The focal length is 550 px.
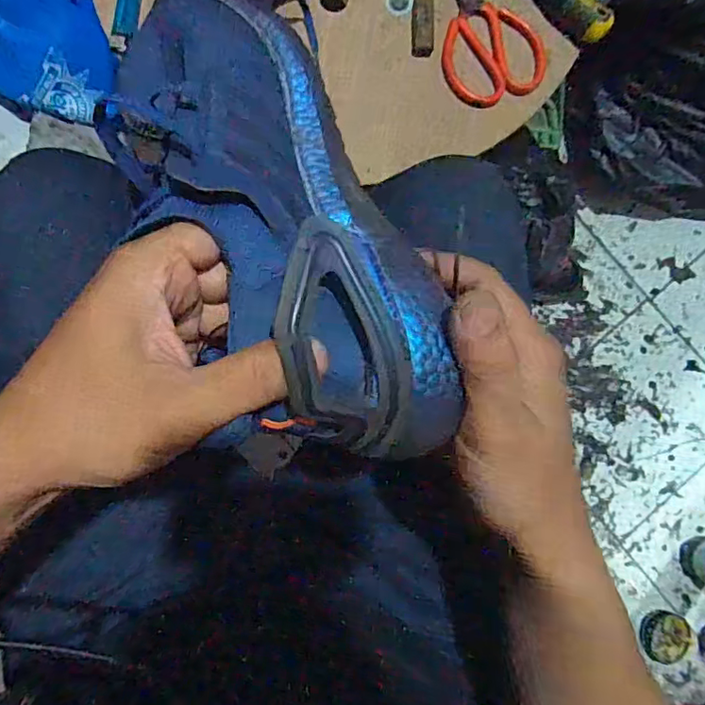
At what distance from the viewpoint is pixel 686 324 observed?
0.978m

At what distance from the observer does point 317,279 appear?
206 mm

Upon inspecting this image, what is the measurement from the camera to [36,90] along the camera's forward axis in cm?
74.4

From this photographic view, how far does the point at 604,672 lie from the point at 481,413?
0.515 ft

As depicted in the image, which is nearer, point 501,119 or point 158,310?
point 158,310

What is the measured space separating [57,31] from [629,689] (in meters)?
0.926

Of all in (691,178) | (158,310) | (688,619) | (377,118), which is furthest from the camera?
(688,619)

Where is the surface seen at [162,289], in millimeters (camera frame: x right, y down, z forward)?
(-72, -24, 198)

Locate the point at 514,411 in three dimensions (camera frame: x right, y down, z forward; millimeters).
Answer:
(63, 22, 231)

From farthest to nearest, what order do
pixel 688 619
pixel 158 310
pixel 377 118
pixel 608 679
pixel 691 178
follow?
1. pixel 688 619
2. pixel 691 178
3. pixel 377 118
4. pixel 608 679
5. pixel 158 310

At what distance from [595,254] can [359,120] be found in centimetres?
56.2

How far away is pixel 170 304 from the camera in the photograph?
0.673 feet

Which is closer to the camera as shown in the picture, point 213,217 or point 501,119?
point 213,217

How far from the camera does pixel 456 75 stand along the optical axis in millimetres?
568

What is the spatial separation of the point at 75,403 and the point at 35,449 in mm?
23

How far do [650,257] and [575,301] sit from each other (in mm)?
148

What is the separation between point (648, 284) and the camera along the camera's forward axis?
0.967 meters

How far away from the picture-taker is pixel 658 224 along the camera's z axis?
0.970m

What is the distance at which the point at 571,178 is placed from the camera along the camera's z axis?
89.1cm

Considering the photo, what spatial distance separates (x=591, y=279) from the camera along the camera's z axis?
94.9 centimetres

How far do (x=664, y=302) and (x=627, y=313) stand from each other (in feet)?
0.219

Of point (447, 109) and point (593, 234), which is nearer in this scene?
point (447, 109)

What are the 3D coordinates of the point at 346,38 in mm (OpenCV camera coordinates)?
(-8, -325, 555)
